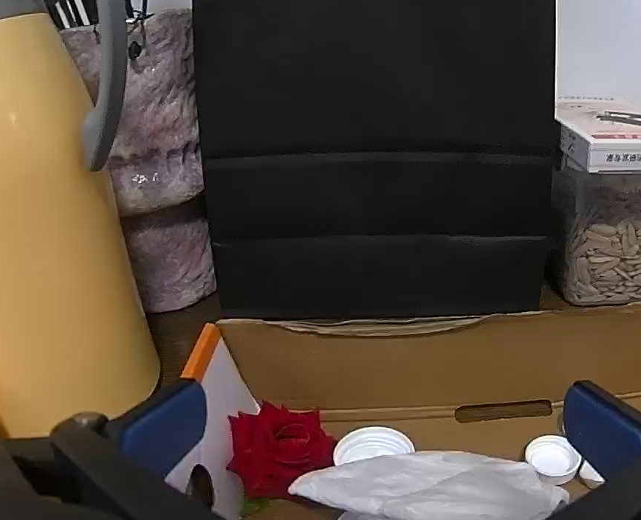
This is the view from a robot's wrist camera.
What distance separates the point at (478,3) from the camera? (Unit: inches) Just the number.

12.9

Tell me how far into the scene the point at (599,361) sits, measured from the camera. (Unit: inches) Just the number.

11.5

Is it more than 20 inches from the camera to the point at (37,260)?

nope

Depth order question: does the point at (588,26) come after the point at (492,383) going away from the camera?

yep

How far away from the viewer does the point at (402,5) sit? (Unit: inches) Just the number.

13.4

